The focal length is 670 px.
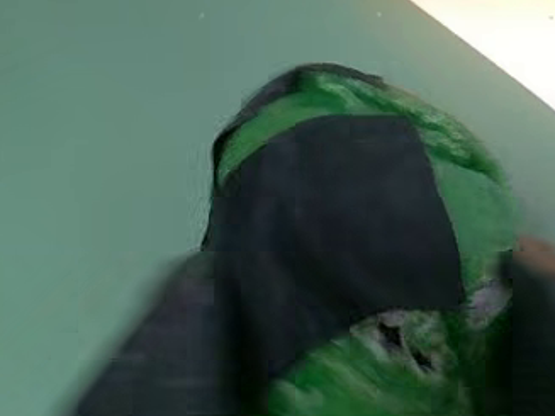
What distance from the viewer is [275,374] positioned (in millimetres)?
80

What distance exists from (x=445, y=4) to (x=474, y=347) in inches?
5.59

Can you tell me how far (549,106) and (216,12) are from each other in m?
0.10

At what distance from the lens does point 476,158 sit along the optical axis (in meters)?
0.09

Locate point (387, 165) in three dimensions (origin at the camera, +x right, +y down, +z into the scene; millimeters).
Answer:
(14, -5, 84)

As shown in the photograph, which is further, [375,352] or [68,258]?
[68,258]

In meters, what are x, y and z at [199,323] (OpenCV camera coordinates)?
(-0.009, 0.013, 0.078)

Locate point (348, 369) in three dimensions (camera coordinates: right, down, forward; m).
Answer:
(0.008, 0.019, 0.078)

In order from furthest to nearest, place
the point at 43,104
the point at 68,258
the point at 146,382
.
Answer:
the point at 43,104 → the point at 68,258 → the point at 146,382

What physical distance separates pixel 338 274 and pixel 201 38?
0.413 ft

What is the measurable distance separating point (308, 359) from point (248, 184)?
2.5 cm

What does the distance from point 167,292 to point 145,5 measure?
5.33 inches

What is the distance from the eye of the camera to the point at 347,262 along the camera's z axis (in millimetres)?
78

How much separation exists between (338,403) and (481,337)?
0.76 inches

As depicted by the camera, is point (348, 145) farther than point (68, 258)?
No

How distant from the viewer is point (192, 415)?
0.216 feet

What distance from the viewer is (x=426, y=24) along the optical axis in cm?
18.8

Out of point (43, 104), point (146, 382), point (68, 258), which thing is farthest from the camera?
point (43, 104)

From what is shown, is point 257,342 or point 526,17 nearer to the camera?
point 257,342

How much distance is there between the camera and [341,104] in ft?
0.30

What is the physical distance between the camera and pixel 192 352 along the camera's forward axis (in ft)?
0.24

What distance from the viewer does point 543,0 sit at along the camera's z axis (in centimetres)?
19.6

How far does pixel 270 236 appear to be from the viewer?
0.08 meters
